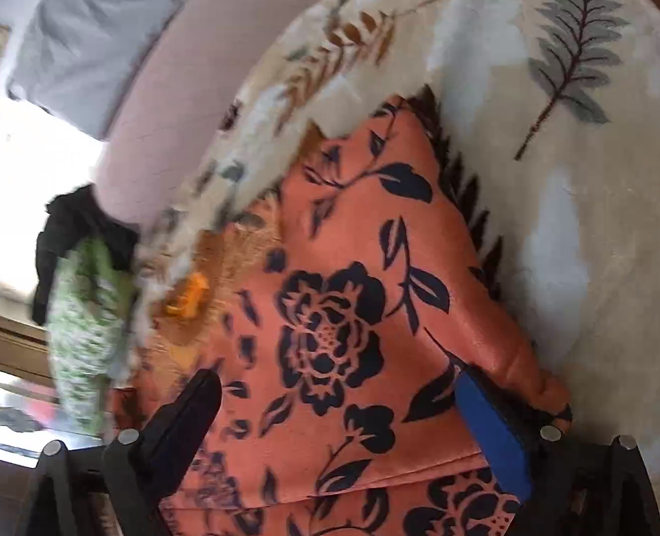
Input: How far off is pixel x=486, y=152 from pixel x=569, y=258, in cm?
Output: Around 6.4 cm.
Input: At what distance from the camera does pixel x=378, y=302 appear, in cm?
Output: The camera is 13.0 cm from pixel x=378, y=302.
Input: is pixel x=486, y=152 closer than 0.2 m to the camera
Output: Yes.
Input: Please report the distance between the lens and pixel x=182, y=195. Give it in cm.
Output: The depth is 43.9 cm.
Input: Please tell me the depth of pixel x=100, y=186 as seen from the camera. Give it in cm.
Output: Its depth is about 45.3 cm.
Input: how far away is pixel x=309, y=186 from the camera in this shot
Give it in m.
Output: Estimated at 0.198 m.
